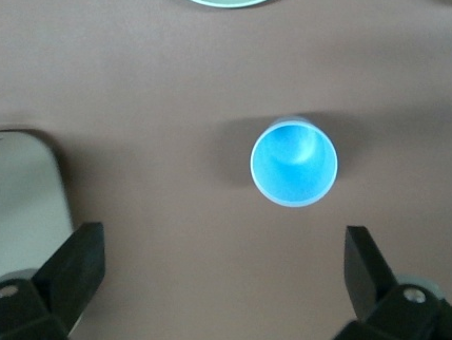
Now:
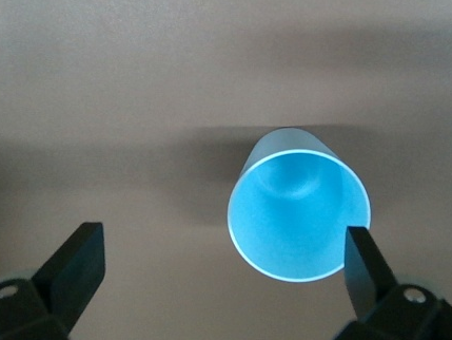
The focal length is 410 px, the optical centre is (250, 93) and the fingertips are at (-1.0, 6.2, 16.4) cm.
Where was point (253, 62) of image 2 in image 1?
[262, 73]
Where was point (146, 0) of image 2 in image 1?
[189, 40]
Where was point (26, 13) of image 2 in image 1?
[114, 54]
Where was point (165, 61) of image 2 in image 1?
[205, 78]
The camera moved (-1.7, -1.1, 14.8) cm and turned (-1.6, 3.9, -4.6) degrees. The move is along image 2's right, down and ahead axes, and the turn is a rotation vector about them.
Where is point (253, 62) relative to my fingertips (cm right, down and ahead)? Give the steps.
Same point in image 1: (262, 73)
Lens distortion: small
Corrected for the turn = (262, 73) rotated by (1.6, -3.9, 4.6) degrees = (236, 61)
Disparity in x = 236 - 253 = -17 px
Pixels from centre = 236 - 250 = -14 px
Depth = (focal length * move right - pixels from centre * move ahead) / disparity = (410 * (-1.7) - (-14) * 14.8) / (-17) = (-697 - (-207.2)) / (-17) = -489.8 / (-17) = 28.8 cm
Right of the camera = (x - centre x) * depth / focal length = (253 - 250) * 28.8 / 410 = 0.2 cm
Down from the camera = (y - centre y) * depth / focal length = (62 - 93) * 28.8 / 410 = -2.2 cm
Offset = (right, down, depth) - fingertips = (0.2, -2.2, 28.8) - (-1.0, 6.2, 16.4) = (1.2, -8.4, 12.4) cm
Is that point where the fingertips would close? no
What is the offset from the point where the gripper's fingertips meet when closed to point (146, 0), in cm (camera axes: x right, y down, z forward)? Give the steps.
Same point in image 1: (189, 40)
Lens distortion: small
Corrected for the turn = (189, 40) rotated by (1.6, -3.9, 4.6) degrees = (165, 22)
Disparity in y = 22 - 0 = 22 px
Pixels from centre = 22 - 93 = -71 px
Depth = (focal length * move down - pixels from centre * move ahead) / disparity = (410 * (-1.1) - (-71) * 14.8) / 22 = (-451 - (-1050.8)) / 22 = 599.8 / 22 = 27.3 cm
Right of the camera = (x - centre x) * depth / focal length = (146 - 250) * 27.3 / 410 = -6.9 cm
Down from the camera = (y - centre y) * depth / focal length = (0 - 93) * 27.3 / 410 = -6.2 cm
Offset = (right, down, depth) - fingertips = (-6.9, -6.2, 27.3) - (-1.0, 6.2, 16.4) = (-5.9, -12.4, 10.9) cm
Is that point where the fingertips would close? no
